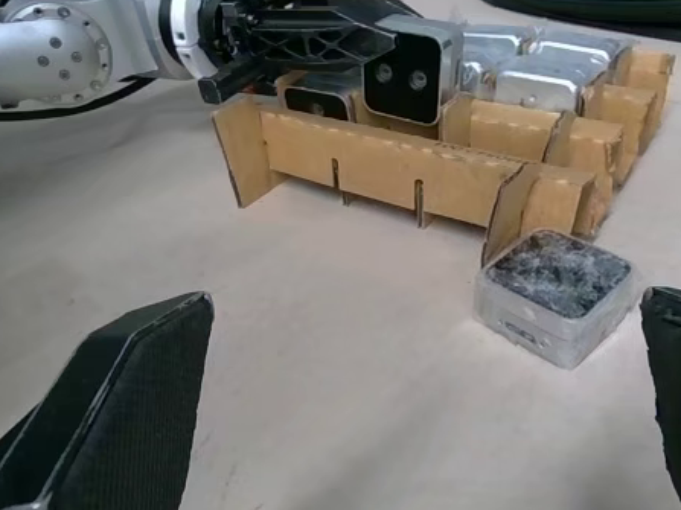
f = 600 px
Operator: What depth does the camera see the point at <302, 26> at? (Unit: millimeters) No need to be exact.
Robot: 276
Operator: From the viewpoint of this shot, is the point at <556, 258> under 120 mm away?
Robot: No.
Operator: how far behind the point at <166, 471>, depth-wise, is the point at <105, 11>? (Unit: millimeters) No need to be exact.
Robot: 253
Operator: Compare the point at <20, 255> with the point at <153, 378>: which one is closer to the camera?
Robot: point at <153, 378>
